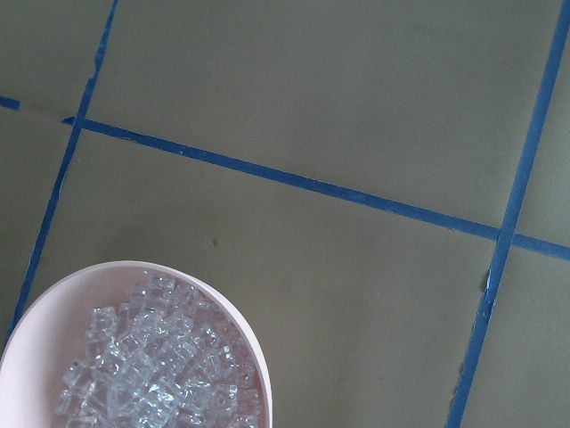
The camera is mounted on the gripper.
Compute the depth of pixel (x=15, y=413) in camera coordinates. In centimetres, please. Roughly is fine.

I'd estimate 31 cm.

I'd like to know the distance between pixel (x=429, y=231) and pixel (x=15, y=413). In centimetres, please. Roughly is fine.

roughly 35 cm

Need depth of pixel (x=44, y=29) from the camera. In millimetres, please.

About 424 mm from the camera.

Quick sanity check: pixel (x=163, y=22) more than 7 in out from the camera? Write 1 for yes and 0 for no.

1

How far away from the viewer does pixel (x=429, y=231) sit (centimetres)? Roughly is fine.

Maybe 34 cm.

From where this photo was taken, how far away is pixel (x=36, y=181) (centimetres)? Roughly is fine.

That's 41 cm.

